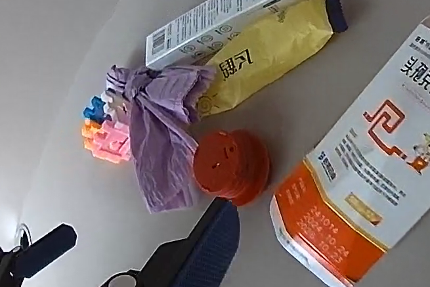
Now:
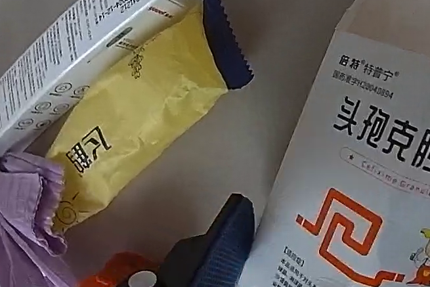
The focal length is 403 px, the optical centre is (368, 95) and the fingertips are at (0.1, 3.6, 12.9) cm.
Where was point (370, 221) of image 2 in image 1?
[399, 116]
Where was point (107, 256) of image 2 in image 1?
[229, 130]
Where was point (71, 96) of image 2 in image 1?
[228, 37]
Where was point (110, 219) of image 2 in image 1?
[233, 115]
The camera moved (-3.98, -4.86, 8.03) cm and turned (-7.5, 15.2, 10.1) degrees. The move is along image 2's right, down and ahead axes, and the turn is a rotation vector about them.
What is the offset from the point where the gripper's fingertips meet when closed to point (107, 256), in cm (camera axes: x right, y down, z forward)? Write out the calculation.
Same point in image 1: (229, 130)
Lens distortion: too large to triangulate
Depth: about 13.4 cm
Right of the camera: about -11.0 cm
Down from the camera: about 6.8 cm
From the fingertips = (right, down, depth) - fingertips = (-11.0, 6.8, 13.4) - (0.1, 3.6, 12.9) = (-11.1, 3.2, 0.5) cm
Between the fingers? no
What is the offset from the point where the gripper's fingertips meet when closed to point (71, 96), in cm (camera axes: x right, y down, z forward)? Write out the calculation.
Same point in image 1: (228, 37)
Lens distortion: too large to triangulate
Depth: about 13.8 cm
Right of the camera: about -12.7 cm
Down from the camera: about 0.0 cm
From the fingertips = (right, down, depth) - fingertips = (-12.7, 0.0, 13.8) - (0.1, 3.6, 12.9) = (-12.8, -3.6, 0.9) cm
Between the fingers? no
